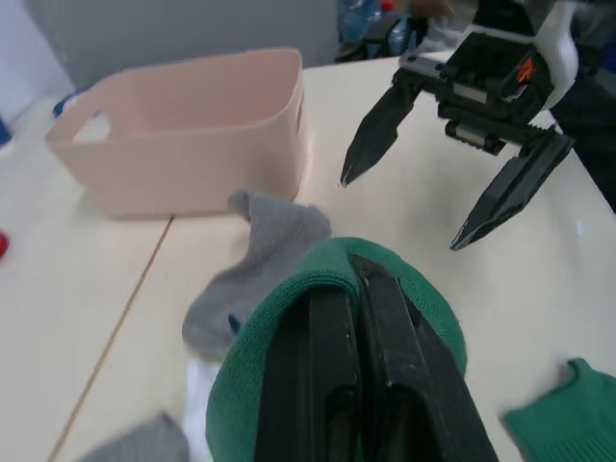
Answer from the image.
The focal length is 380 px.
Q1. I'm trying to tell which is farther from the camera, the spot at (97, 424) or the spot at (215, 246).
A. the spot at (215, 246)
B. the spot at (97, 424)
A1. A

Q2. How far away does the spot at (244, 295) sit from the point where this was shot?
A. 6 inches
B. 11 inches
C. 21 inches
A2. B

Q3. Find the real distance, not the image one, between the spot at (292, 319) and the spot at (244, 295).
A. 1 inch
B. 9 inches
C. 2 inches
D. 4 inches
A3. B

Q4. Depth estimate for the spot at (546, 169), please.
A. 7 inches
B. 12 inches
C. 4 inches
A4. A

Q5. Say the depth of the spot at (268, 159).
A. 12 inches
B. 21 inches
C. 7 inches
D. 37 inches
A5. A

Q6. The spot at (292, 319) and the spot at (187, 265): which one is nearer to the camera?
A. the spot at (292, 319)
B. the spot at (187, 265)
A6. A

